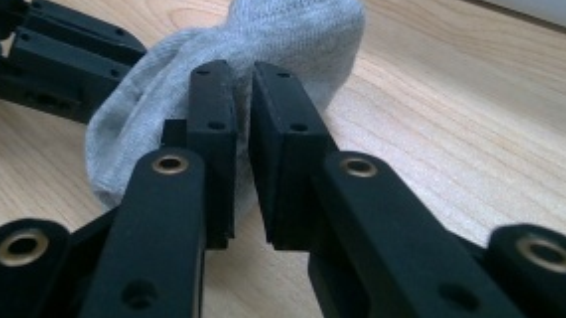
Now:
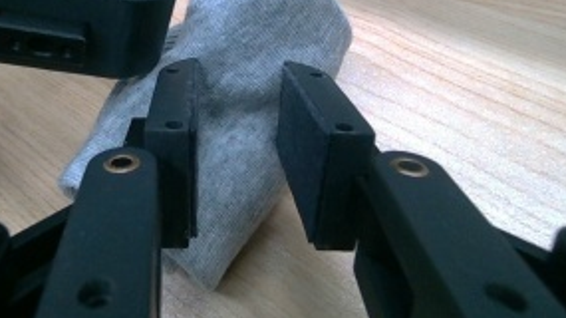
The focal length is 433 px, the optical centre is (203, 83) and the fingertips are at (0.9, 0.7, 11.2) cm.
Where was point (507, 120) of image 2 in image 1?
[495, 171]
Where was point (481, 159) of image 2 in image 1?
[470, 207]
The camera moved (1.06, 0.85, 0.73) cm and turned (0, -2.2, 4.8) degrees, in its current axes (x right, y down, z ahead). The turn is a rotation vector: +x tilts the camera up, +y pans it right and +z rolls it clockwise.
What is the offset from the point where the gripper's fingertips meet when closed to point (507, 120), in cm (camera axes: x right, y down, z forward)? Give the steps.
Same point in image 1: (495, 171)
Lens distortion: small
With the camera's turn undone = (495, 171) rotated by (0, 2.2, -4.8) degrees = (526, 147)
Disparity in y = 147 - 120 = 27 px
Pixels from centre = 147 - 83 = 64 px
Depth = (focal length * move down - pixels from centre * move ahead) / disparity = (433 * 0.85 - 64 * 0.73) / 27 = (368.05 - 46.72) / 27 = 321.33 / 27 = 11.9 cm
Right of the camera = (x - centre x) * depth / focal length = (507 - 203) * 11.9 / 433 = 8.4 cm
Down from the camera = (y - centre y) * depth / focal length = (120 - 83) * 11.9 / 433 = 1.0 cm
From the fingertips = (right, down, depth) - fingertips = (8.4, 1.0, 11.9) - (0.9, 0.7, 11.2) = (7.5, 0.3, 0.7) cm
Between the fingers? no
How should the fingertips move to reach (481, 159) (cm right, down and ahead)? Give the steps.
Same point in image 1: (470, 207)
Lens distortion: small
With the camera's turn undone = (470, 207) rotated by (0, 2.2, -4.8) degrees = (503, 186)
Disparity in y = 186 - 159 = 27 px
Pixels from centre = 186 - 83 = 103 px
Depth = (focal length * move down - pixels from centre * move ahead) / disparity = (433 * 0.85 - 103 * 0.73) / 27 = (368.05 - 75.19) / 27 = 292.86 / 27 = 10.8 cm
Right of the camera = (x - centre x) * depth / focal length = (481 - 203) * 10.8 / 433 = 6.9 cm
Down from the camera = (y - centre y) * depth / focal length = (159 - 83) * 10.8 / 433 = 1.9 cm
From the fingertips = (right, down, depth) - fingertips = (6.9, 1.9, 10.8) - (0.9, 0.7, 11.2) = (6.0, 1.2, -0.4) cm
Between the fingers? no
